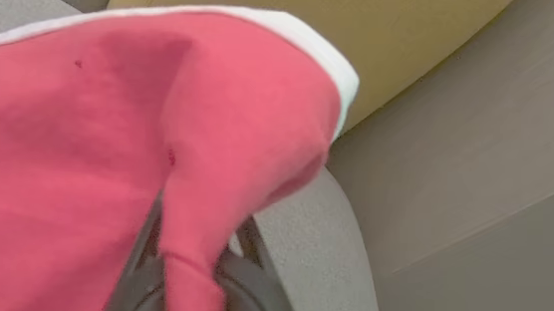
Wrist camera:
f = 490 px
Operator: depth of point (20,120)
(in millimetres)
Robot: 112
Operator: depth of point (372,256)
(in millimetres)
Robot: 525
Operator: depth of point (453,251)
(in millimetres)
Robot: 470
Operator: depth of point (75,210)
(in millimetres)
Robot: 103
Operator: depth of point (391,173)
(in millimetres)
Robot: 553
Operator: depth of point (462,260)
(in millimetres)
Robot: 476
